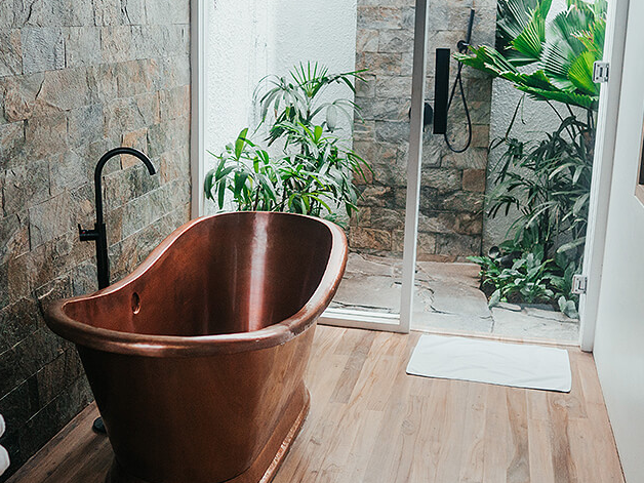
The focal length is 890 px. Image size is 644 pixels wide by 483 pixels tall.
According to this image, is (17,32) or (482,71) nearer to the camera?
(17,32)

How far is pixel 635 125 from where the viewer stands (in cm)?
341

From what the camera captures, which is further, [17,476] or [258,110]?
[258,110]

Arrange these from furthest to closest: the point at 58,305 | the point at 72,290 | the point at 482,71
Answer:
the point at 482,71 → the point at 72,290 → the point at 58,305

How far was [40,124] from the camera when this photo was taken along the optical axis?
2.82 meters

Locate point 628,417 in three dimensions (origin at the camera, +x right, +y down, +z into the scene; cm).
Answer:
(100, 58, 305)

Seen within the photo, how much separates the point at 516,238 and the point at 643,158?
3.07 ft

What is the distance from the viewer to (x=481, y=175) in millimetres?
4046

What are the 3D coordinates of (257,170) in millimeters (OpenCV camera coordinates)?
(-301, -330, 4166)

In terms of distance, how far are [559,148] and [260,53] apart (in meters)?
1.40

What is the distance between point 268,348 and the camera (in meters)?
2.47

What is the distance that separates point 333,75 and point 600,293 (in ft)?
4.98

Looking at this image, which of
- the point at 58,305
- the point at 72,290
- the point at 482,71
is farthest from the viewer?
the point at 482,71

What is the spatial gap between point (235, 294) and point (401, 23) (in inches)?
55.9

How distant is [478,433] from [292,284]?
0.90 metres

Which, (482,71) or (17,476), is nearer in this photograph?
(17,476)

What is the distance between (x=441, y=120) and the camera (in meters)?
4.01

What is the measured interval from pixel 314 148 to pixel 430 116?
55 centimetres

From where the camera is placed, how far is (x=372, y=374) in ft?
12.5

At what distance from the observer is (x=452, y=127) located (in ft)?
13.2

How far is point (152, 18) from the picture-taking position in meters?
3.67

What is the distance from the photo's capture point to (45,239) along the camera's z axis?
9.56 ft

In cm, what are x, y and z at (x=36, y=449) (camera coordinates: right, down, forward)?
(-97, 71, 295)
